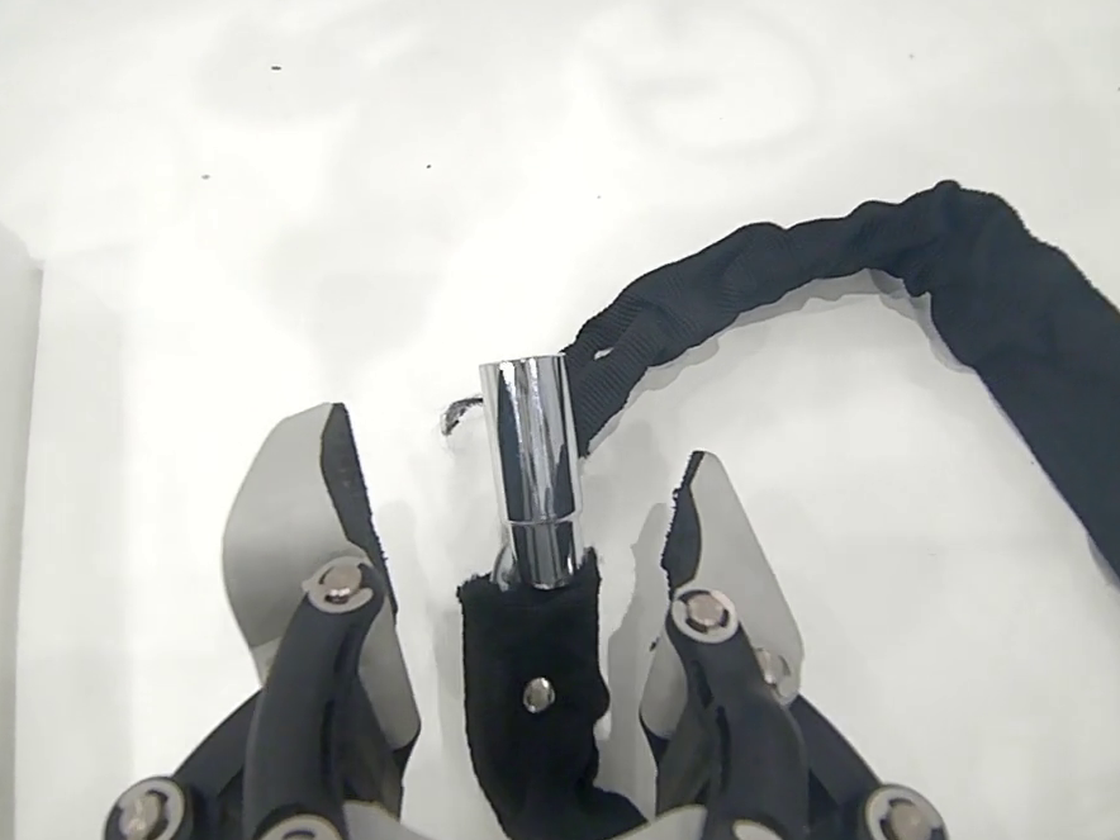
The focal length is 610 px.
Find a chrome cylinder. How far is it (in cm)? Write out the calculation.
Position in the image: (526, 408)
Edge pixels: (524, 359), (542, 588)
Size in pixels = √((542 - 524)² + (588 - 359)²) = 230 px
Physical size ≈ 4.8 cm
Distance from the camera = focal length · physical size / size in pixels = 610 · 4.8 / 230 = 12.7 cm
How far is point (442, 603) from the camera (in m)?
0.15
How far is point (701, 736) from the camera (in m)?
0.07
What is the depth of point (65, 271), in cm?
20.2
